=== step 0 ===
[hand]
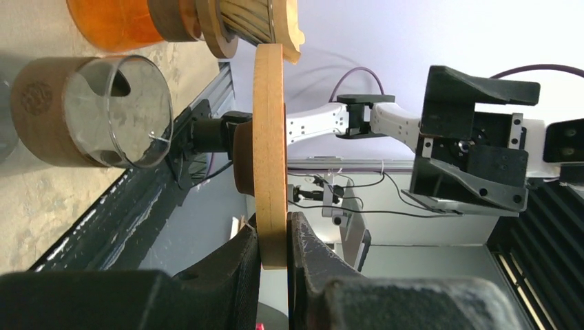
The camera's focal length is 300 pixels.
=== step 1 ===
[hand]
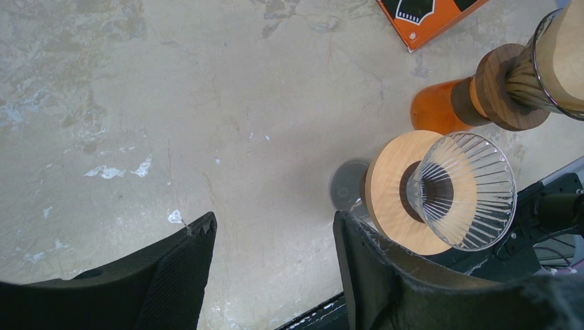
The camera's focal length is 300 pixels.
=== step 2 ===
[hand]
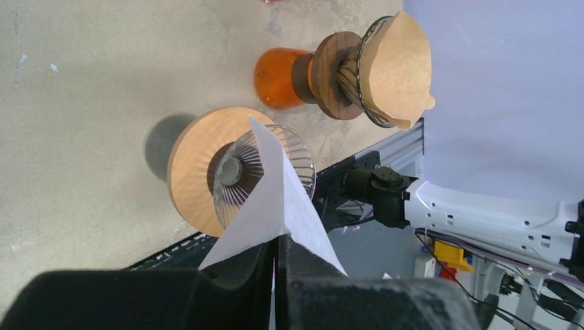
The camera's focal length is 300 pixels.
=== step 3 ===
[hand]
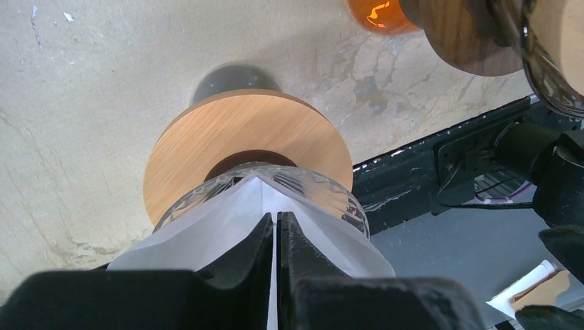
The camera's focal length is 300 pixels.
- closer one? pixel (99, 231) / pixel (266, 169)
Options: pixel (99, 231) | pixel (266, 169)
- pixel (266, 169)
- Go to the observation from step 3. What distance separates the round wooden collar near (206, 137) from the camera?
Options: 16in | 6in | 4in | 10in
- 6in
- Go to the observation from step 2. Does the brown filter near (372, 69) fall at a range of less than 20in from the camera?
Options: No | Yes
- Yes
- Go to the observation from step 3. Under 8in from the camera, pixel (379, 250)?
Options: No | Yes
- No
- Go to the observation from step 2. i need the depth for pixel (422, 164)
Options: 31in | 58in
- 31in
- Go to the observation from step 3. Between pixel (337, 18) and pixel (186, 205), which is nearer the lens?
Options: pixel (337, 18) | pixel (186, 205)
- pixel (186, 205)
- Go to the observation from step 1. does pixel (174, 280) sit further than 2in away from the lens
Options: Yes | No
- Yes
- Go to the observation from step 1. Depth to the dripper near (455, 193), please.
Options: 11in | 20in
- 11in
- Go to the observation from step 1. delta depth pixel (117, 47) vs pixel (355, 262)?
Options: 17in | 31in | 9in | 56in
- 9in
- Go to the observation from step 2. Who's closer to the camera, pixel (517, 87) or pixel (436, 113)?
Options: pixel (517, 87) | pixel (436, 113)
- pixel (517, 87)
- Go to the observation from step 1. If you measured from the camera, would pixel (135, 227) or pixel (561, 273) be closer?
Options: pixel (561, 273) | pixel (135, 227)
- pixel (135, 227)
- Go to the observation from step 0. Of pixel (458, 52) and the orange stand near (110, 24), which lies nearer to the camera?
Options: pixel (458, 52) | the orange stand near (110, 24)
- the orange stand near (110, 24)
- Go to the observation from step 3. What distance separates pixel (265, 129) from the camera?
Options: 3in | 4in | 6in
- 6in
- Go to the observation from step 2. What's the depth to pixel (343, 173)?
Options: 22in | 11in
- 22in
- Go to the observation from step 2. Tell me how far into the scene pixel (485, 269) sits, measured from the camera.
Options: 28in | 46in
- 46in
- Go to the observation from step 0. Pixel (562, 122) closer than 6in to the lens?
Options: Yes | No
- No
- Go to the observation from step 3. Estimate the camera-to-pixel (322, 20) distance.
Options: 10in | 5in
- 10in
